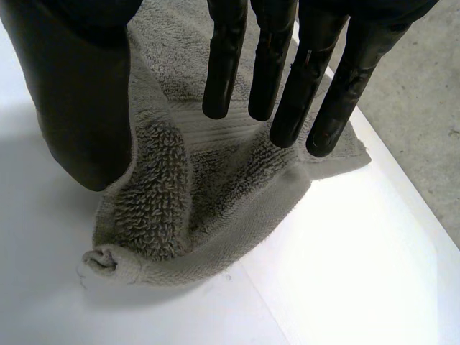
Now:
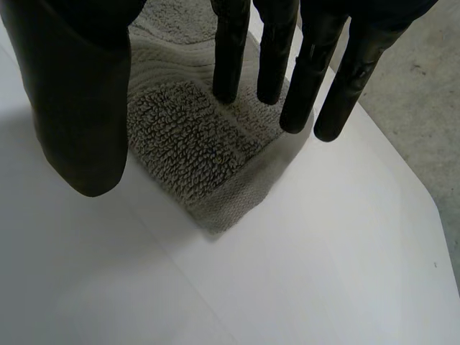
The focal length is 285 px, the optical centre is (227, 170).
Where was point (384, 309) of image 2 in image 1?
out of view
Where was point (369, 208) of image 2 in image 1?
[408, 267]
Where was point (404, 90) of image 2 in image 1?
[441, 153]
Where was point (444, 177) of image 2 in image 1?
out of view
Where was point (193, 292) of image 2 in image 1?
[276, 328]
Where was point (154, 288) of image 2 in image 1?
[250, 320]
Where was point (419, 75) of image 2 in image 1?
[458, 140]
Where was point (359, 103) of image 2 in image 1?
[395, 159]
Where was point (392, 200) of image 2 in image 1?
[428, 261]
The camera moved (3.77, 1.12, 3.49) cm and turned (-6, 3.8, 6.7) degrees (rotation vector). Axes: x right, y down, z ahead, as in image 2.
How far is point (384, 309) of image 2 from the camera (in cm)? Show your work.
Same point in image 1: out of view, so can't triangulate
Depth by eye ≈ 21.0 cm
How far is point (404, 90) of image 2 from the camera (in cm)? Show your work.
Same point in image 1: (441, 153)
Lens distortion: small
With the camera's turn undone = (441, 153) rotated by (6, -3.8, -6.7) degrees = (411, 101)
Parallax in y = 101 - 90 = 11 px
Pixels from centre = 101 - 170 = -69 px
Depth = (focal length · move down - pixels from centre · move ahead) / parallax = (285 · 1.12 - (-69) · 3.49) / 11 = (319.2 - (-240.81)) / 11 = 560.01 / 11 = 50.9 cm
